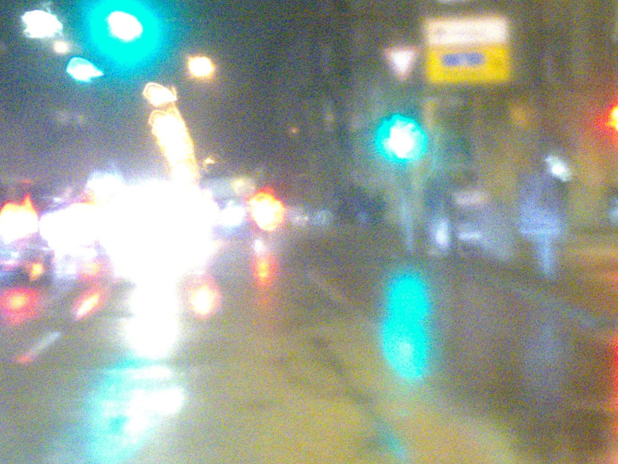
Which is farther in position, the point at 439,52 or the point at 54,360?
the point at 439,52

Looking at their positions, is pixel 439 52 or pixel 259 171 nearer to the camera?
pixel 439 52

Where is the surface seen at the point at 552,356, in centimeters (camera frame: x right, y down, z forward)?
(353, 180, 2334)

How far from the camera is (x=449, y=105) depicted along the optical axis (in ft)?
96.5

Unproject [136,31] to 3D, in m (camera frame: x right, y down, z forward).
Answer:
(-4.10, -4.72, 37.85)

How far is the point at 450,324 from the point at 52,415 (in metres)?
24.4

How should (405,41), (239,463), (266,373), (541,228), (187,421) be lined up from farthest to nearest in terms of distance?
(405,41) > (541,228) > (266,373) > (187,421) > (239,463)

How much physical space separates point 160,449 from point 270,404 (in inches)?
83.0

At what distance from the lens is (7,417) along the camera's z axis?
10.7m

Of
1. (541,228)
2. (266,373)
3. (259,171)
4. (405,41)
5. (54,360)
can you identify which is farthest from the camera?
(259,171)

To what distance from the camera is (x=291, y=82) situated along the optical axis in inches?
1410

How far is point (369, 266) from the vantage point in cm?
3602

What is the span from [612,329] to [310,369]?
4386 millimetres

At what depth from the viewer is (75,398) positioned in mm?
11744

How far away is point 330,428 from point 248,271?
28.9 m

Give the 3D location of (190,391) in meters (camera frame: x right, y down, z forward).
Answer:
(-0.88, 1.18, 11.92)

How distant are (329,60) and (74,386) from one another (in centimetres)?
2409

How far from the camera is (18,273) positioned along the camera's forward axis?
27253 mm

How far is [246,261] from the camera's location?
38997 millimetres

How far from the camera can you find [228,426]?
406 inches

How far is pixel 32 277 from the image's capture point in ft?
89.4

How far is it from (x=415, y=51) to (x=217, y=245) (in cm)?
712
